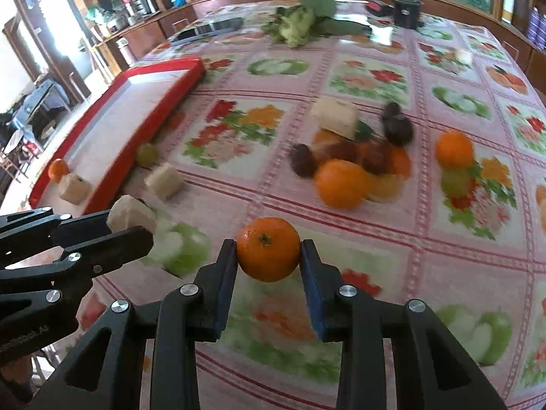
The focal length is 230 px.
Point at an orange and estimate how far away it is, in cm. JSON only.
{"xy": [268, 247], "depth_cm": 10.6}
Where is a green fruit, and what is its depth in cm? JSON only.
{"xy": [456, 181], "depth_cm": 12.9}
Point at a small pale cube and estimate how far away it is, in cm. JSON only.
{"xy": [129, 213], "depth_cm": 11.7}
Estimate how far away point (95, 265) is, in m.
0.087
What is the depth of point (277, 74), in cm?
26.9
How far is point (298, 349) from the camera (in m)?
0.112
